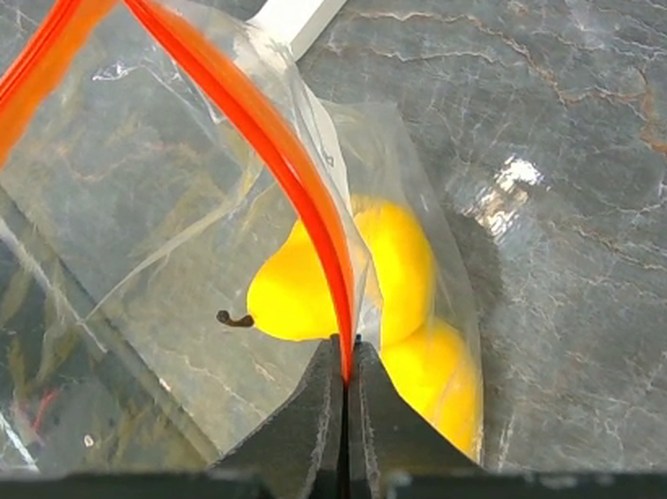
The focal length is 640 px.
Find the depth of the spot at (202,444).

0.408 m

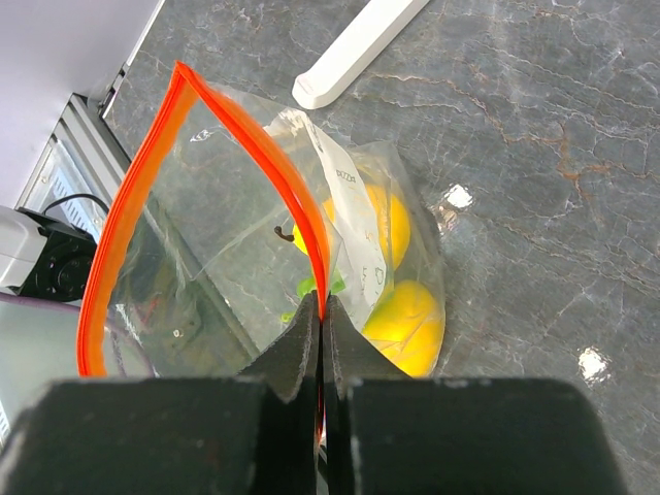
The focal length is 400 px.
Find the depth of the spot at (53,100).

0.573 m

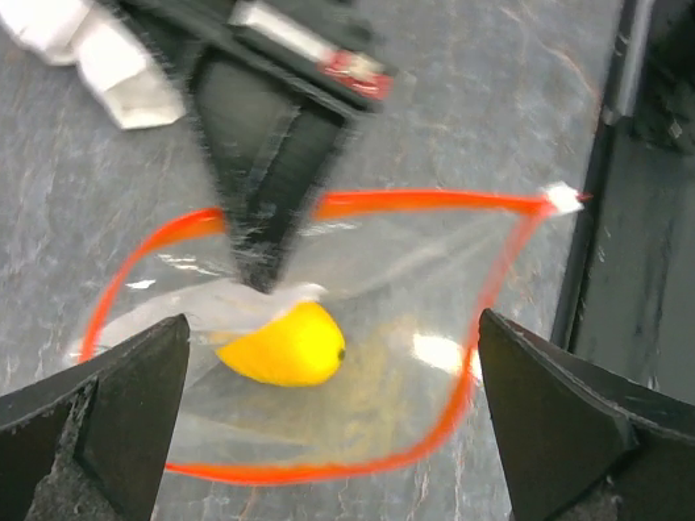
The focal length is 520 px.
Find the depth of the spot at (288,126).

0.183 m

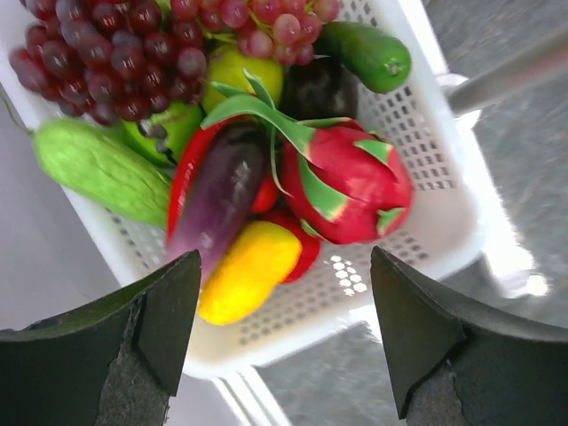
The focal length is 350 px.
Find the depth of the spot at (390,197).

0.249 m

